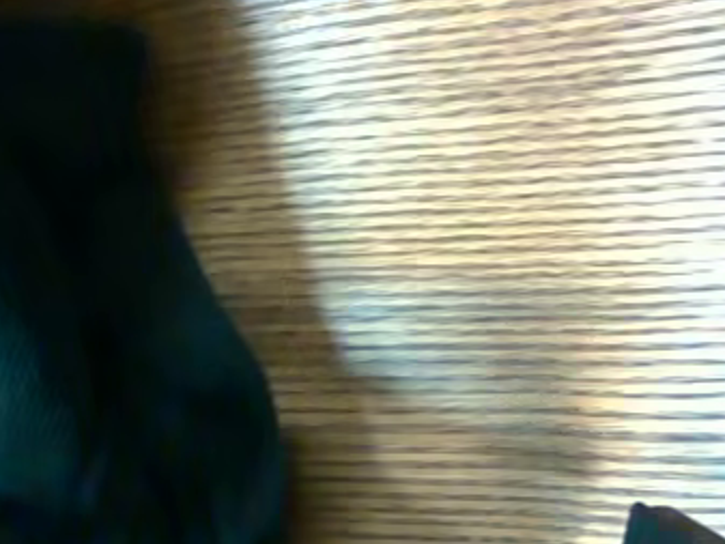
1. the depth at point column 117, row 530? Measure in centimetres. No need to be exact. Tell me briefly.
Close to 9 cm.
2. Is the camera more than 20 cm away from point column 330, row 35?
No
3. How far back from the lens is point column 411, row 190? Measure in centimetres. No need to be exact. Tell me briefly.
10 cm or so.
